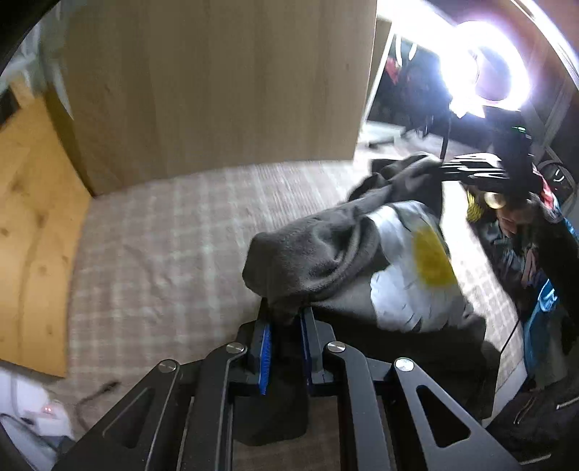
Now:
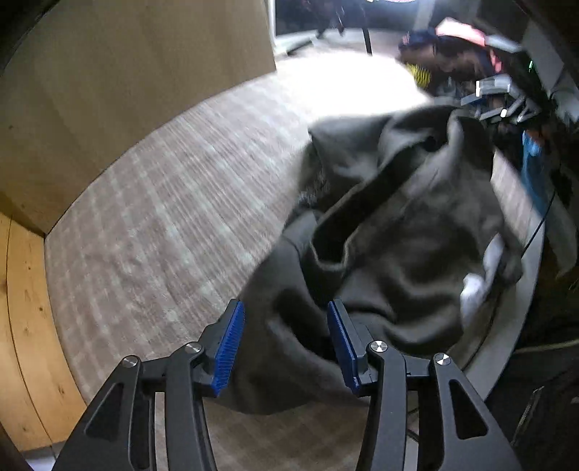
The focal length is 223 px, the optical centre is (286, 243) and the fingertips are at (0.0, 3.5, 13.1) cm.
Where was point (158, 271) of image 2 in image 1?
[184, 299]
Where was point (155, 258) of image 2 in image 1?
[186, 287]
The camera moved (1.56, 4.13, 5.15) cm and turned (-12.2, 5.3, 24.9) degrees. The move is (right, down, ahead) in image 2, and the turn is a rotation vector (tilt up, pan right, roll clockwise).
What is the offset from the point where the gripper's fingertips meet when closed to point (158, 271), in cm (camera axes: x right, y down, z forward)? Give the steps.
Match in image 1: (184, 299)
Lens distortion: too large to triangulate
Depth by eye ≈ 21.5 cm
Right of the camera ≈ -14.2 cm
Down from the camera ≈ 3.0 cm
From the fingertips = (right, down, depth) − fingertips = (-14.2, 3.0, 21.5) − (0.0, 3.5, 13.1) = (-14.2, -0.5, 8.4) cm
Would the fingertips close on that exact spot? no
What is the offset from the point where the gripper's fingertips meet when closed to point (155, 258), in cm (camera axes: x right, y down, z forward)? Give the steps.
Match in image 1: (186, 287)
Lens distortion: too large to triangulate
Depth by eye ≈ 22.0 cm
Right of the camera ≈ -14.8 cm
Down from the camera ≈ 1.7 cm
From the fingertips = (right, down, depth) − fingertips = (-14.8, 1.7, 22.0) − (0.0, 3.5, 13.1) = (-14.8, -1.8, 8.9) cm
Would the fingertips close on that exact spot? no
